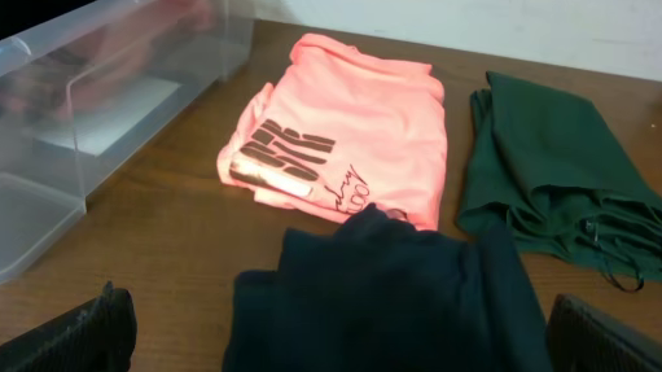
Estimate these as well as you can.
Q: Give the depth of the point at 473,345 relative to the camera.
A: ~239 millimeters
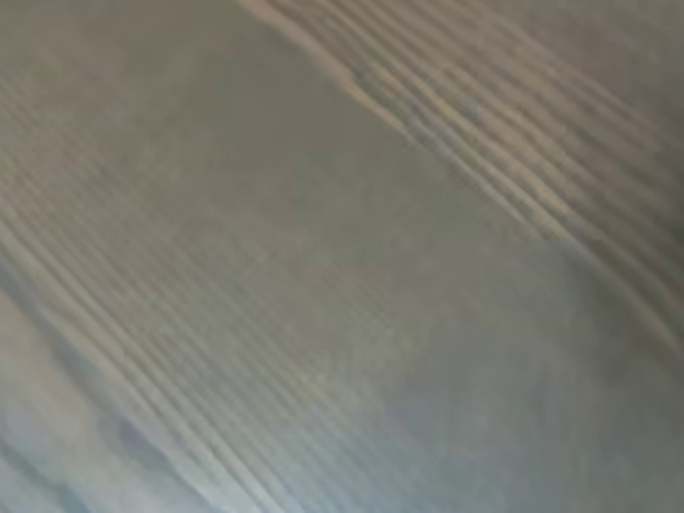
Q: Give the depth of the point at 555,442 relative to the camera.
A: ~394 millimeters
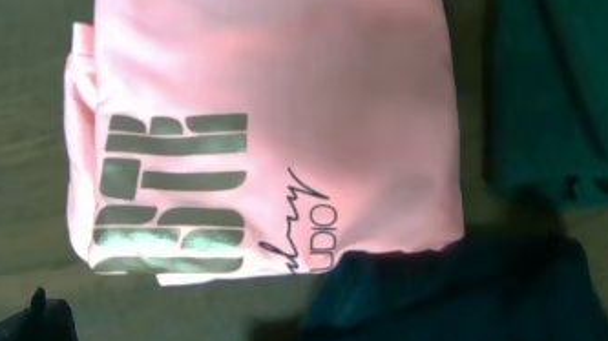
Q: Give the depth of the point at 406,241 relative to the camera.
A: ~255 millimeters
